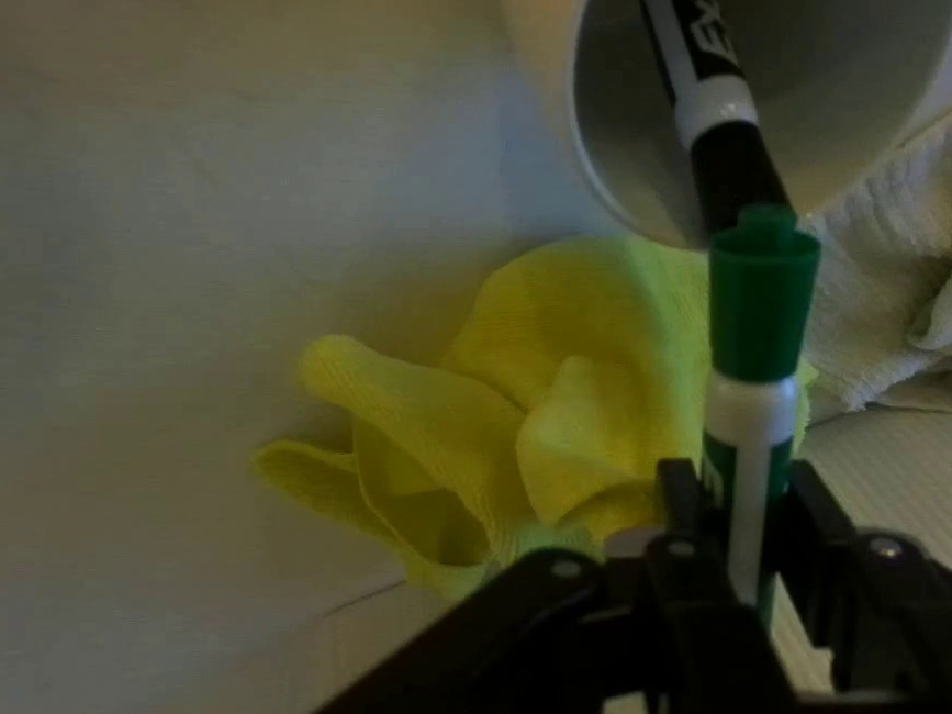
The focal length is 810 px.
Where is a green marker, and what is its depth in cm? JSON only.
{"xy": [765, 256], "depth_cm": 12.7}
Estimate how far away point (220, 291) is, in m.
0.26
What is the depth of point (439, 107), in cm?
24.1
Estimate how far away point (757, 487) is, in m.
0.14
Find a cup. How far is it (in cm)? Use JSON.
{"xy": [838, 56], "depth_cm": 18.1}
